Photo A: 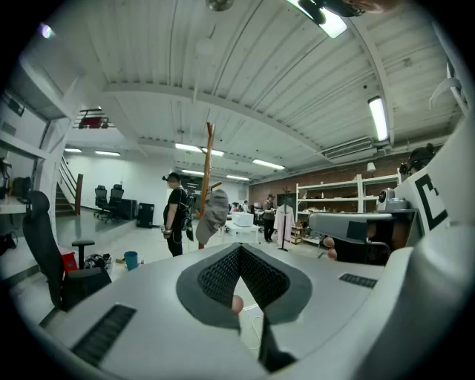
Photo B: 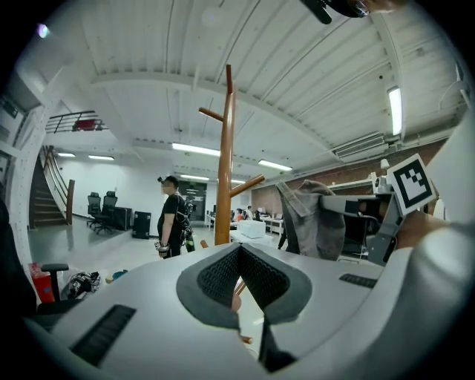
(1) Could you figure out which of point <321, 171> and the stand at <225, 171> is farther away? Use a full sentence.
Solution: In this photo, of point <321, 171> and the stand at <225, 171>, the more distant one is point <321, 171>.
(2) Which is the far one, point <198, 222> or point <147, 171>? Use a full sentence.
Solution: Between point <198, 222> and point <147, 171>, the greater distance from the camera belongs to point <198, 222>.
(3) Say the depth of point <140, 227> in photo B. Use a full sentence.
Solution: Along the camera's viewing axis, point <140, 227> in photo B is 293 centimetres out.
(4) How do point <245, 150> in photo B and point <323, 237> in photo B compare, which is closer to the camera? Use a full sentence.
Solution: Between point <245, 150> in photo B and point <323, 237> in photo B, the one more in the foreground is point <323, 237> in photo B.
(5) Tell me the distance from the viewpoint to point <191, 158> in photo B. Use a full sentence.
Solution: The distance from the camera to point <191, 158> in photo B comes out to 357 centimetres.
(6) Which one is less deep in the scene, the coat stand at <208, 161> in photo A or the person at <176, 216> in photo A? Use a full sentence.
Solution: The coat stand at <208, 161> in photo A and the person at <176, 216> in photo A differ in depth, and the closer of them is the coat stand.
